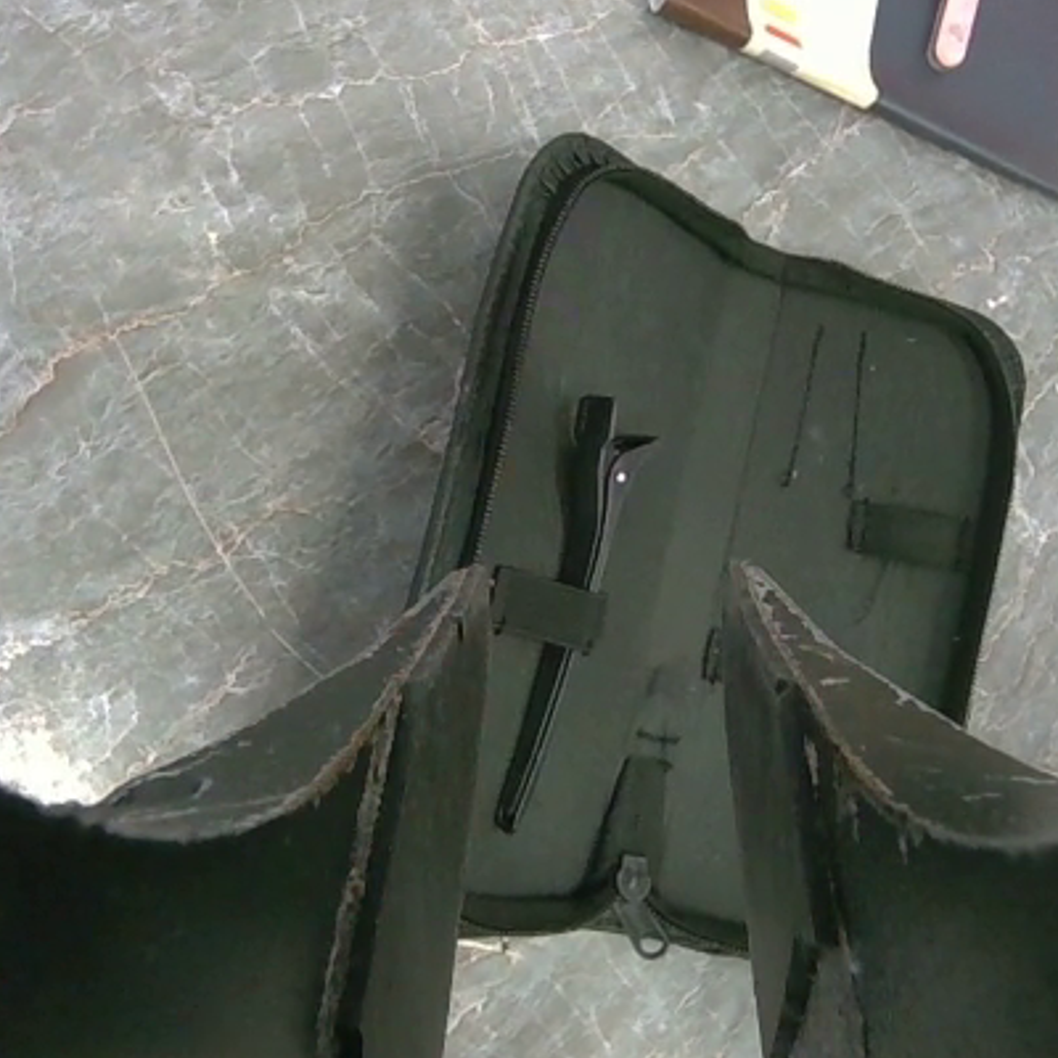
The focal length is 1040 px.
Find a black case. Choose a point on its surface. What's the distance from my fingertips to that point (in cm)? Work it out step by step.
Where the fingertips would meet: pixel (604, 588), depth ≈ 14.9 cm
Black case: pixel (826, 413), depth ≈ 33.5 cm
Forward = object depth − fingertip depth = 33.5 − 14.9 = 18.6 cm
Right of the fingertips ≈ 7.0 cm
Down from the fingertips ≈ -3.3 cm
Straight-line distance = √(forward² + right² + down²) = √(18.6² + 7.0² + (-3.3)²) = 20.1 cm
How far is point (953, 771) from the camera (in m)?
0.079
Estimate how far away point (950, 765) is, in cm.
8.1
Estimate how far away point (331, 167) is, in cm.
29.3
